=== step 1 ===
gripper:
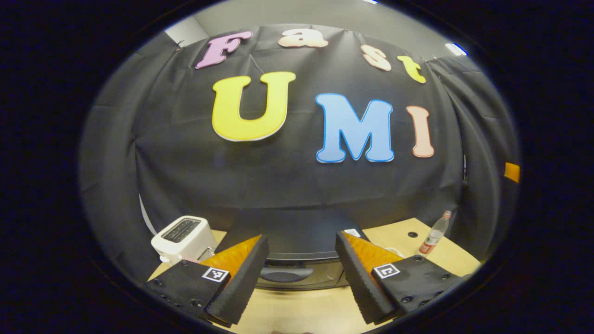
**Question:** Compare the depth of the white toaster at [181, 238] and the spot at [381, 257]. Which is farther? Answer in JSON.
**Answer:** {"value": "white toaster at [181, 238]"}

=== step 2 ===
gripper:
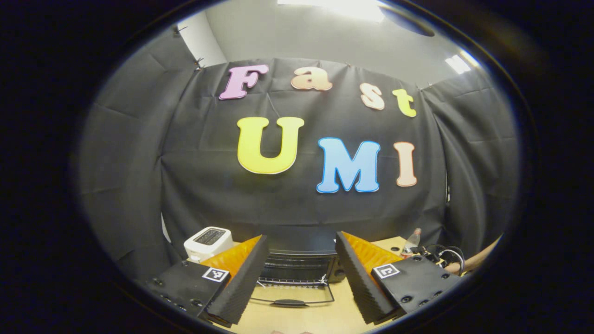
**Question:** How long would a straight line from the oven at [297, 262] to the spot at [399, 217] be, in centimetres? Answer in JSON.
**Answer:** {"value_cm": 69.7}

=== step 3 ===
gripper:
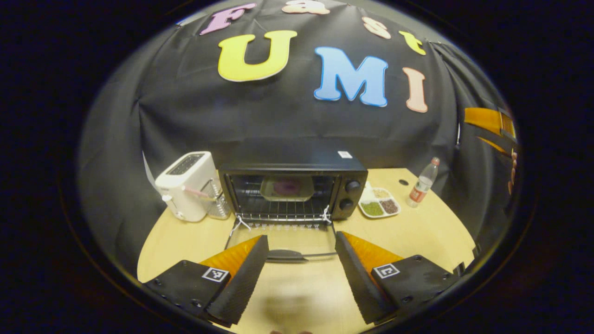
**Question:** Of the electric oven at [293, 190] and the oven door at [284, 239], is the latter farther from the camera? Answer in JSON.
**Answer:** {"value": false}

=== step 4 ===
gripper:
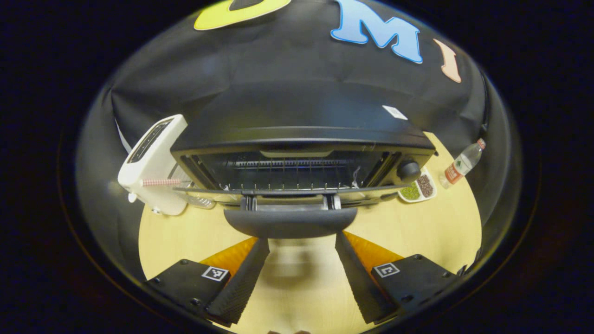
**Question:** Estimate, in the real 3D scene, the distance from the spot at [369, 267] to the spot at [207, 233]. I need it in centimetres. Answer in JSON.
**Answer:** {"value_cm": 22.2}

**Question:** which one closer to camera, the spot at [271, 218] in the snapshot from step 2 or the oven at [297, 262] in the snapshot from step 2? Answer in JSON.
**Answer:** {"value": "oven at [297, 262] in the snapshot from step 2"}

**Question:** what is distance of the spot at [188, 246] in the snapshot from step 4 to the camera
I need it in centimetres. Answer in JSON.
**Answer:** {"value_cm": 16.0}

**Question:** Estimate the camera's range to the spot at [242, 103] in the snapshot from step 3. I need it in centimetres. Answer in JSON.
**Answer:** {"value_cm": 52.0}

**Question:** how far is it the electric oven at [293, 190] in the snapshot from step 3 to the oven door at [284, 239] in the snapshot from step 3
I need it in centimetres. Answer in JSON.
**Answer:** {"value_cm": 16.5}

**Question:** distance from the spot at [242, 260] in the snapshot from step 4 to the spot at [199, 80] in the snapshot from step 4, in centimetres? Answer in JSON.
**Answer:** {"value_cm": 43.2}

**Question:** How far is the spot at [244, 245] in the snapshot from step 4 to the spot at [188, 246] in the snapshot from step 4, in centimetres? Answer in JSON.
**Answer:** {"value_cm": 16.4}

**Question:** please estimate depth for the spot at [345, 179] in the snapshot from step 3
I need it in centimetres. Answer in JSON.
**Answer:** {"value_cm": 33.1}

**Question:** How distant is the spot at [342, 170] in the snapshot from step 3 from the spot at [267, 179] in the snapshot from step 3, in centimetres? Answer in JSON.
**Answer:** {"value_cm": 26.6}

